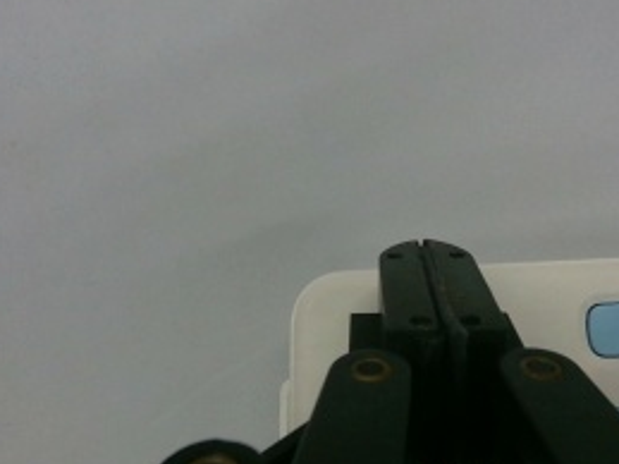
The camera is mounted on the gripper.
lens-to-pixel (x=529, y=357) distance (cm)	7.0
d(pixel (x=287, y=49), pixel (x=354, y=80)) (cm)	2.5
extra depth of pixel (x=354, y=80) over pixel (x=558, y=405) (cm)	10.4
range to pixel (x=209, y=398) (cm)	15.1
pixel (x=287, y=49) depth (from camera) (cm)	17.2
